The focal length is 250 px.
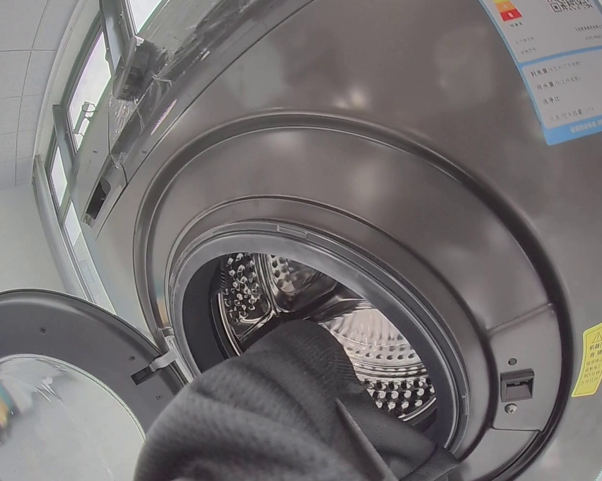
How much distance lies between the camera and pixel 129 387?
258mm

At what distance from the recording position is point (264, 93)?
130 mm

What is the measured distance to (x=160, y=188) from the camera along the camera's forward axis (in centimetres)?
21.2

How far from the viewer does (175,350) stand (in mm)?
308

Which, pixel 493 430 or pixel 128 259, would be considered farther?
pixel 128 259

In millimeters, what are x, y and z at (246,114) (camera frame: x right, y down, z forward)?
(-32, -76, 140)

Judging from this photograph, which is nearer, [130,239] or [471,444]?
[471,444]

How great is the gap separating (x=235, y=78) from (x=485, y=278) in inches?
7.14

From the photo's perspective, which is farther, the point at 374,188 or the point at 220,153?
the point at 220,153

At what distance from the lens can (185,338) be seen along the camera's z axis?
277mm

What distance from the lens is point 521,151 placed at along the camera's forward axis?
8.1 centimetres

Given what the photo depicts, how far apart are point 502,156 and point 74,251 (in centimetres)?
345.2

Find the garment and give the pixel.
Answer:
(270, 480)

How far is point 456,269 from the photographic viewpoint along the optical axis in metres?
0.119

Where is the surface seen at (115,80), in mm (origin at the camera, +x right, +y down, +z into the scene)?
(-170, -152, 177)

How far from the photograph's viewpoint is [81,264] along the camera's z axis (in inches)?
88.52

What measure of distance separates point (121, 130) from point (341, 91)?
0.212 m

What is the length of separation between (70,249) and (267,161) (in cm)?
337.6
